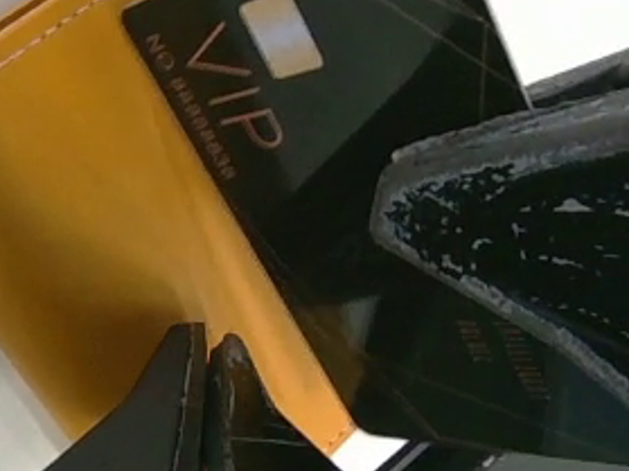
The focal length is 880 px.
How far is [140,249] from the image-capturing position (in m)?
0.14

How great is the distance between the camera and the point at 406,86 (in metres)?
0.11

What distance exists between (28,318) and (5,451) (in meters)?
0.03

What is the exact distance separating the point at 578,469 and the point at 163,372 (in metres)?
0.17

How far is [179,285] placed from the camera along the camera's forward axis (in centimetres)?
14.0

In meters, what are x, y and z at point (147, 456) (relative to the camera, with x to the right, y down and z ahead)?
(-0.017, 0.023, 0.089)

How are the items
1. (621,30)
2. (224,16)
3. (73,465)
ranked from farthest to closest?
(621,30) → (224,16) → (73,465)

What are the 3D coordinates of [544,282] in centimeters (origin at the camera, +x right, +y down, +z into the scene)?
(2.6, 0.6, 10.7)

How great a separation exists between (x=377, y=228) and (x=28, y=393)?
66mm

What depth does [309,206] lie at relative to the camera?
0.417 ft

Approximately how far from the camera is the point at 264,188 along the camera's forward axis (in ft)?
0.43

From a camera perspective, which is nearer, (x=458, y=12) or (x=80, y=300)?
(x=458, y=12)

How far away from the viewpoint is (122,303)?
13.5 centimetres

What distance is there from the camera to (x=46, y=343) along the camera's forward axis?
0.13 metres

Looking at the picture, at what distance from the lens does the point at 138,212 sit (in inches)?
5.25

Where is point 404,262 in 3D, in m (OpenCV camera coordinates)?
(0.012, 0.004, 0.125)

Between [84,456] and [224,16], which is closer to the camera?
[84,456]

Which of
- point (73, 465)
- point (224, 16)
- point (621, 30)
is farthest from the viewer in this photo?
point (621, 30)

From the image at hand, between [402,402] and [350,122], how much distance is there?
0.05m

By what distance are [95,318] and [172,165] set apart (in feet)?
0.09

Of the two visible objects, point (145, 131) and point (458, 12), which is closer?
point (458, 12)

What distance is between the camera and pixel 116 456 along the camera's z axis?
89mm
